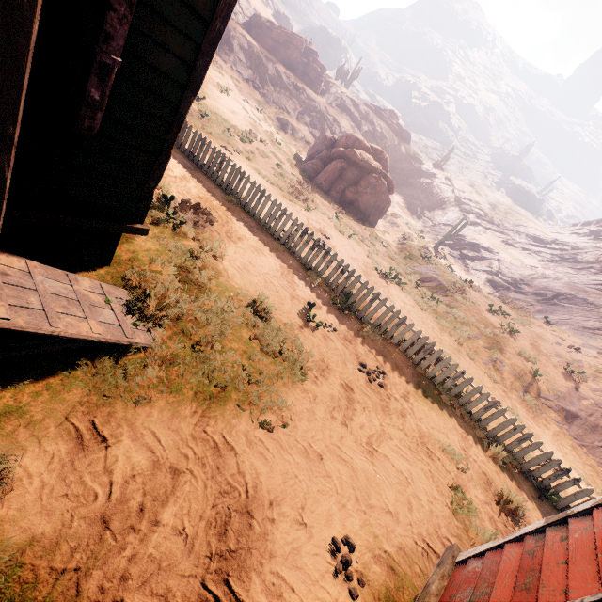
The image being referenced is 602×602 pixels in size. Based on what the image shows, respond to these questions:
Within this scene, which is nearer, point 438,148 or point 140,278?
point 140,278

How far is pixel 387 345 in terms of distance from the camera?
8.52 metres

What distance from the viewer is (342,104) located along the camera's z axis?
166 feet

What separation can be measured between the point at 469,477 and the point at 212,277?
6495mm

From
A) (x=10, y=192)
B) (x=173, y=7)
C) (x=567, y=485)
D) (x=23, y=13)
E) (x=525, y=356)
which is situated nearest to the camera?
(x=23, y=13)

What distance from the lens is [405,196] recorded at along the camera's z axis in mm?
50156

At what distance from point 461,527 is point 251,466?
143 inches

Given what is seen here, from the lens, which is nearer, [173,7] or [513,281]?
[173,7]

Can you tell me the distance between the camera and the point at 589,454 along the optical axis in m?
11.2

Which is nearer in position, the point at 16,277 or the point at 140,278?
the point at 16,277

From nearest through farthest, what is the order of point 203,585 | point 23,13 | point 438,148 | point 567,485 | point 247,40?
point 23,13, point 203,585, point 567,485, point 247,40, point 438,148

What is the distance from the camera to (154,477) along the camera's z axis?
118 inches

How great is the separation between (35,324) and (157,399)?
1464 mm

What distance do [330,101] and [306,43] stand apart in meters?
8.64

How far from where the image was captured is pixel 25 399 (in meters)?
2.85

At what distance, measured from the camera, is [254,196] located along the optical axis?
1012 centimetres

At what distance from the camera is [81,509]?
2.52 meters

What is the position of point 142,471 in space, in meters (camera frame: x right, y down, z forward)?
(-1.57, 1.69, 2.97)

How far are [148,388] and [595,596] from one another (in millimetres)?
4063

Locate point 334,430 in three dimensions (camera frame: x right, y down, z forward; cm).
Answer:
(56, 215, 501)

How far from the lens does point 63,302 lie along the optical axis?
325cm

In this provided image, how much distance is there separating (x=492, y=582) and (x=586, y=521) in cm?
93

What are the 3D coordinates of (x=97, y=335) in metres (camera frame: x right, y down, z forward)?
(-2.25, 0.38, 3.32)
